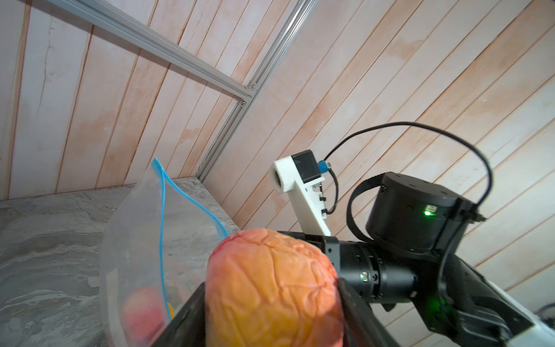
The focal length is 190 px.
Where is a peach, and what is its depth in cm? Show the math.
Position in the image: (273, 288)
Edges: (205, 287), (337, 287)
Size in the image = 337 - 205 = 132 px
Physical size ≈ 4.9 cm
Distance = focal length * physical size / size in the image = 190 * 4.9 / 132 = 7.1 cm
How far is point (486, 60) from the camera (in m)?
0.455
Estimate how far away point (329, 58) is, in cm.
57.3
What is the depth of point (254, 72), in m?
0.618
